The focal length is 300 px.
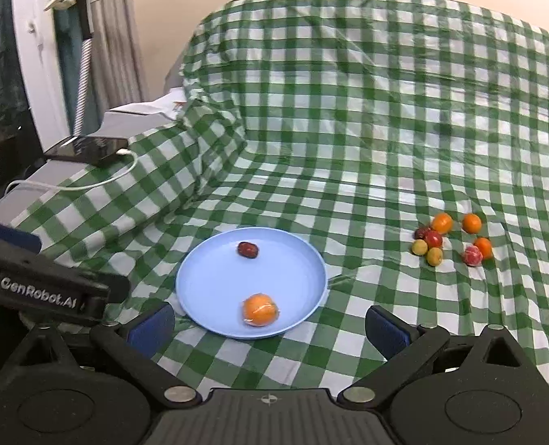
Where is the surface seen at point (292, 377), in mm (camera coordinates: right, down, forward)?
(20, 164, 293)

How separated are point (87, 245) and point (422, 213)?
0.543 m

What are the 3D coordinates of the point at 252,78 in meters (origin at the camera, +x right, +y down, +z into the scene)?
(-0.050, -0.340, 0.661)

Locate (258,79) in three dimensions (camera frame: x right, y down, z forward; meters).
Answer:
(-0.036, -0.337, 0.659)

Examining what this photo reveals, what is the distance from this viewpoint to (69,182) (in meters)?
0.360

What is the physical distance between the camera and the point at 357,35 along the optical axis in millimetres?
568

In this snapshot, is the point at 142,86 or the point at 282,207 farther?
the point at 142,86

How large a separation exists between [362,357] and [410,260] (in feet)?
0.614

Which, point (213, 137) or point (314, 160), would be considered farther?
point (314, 160)

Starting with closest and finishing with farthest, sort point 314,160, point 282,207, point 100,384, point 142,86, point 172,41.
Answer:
point 100,384, point 282,207, point 314,160, point 172,41, point 142,86

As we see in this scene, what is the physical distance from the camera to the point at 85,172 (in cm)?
38.5

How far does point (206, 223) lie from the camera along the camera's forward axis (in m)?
0.518

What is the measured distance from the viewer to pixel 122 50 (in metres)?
0.845

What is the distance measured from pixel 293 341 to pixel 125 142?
0.385 metres

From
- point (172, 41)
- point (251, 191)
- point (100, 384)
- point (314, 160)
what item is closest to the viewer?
point (100, 384)

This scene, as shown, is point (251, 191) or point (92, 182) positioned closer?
point (92, 182)

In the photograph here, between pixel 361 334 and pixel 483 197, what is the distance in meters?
0.428

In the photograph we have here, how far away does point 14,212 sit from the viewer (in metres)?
0.291

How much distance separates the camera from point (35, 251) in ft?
0.634

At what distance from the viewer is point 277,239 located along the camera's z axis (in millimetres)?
460

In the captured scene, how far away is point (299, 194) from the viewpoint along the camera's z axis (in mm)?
581

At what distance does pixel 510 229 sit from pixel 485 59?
0.382 m

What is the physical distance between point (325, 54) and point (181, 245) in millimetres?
514
